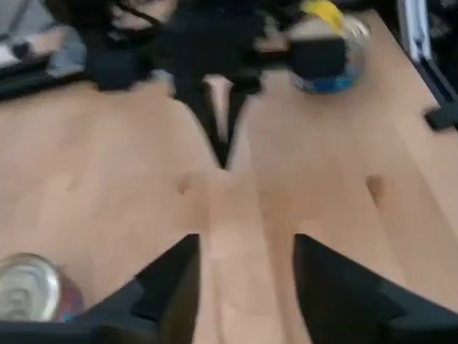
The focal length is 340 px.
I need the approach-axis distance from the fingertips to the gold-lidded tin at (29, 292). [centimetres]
Around 12.5cm to go.

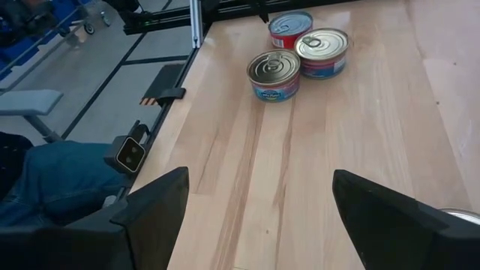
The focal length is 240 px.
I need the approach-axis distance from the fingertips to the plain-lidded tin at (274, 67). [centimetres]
Around 30.4cm to go.

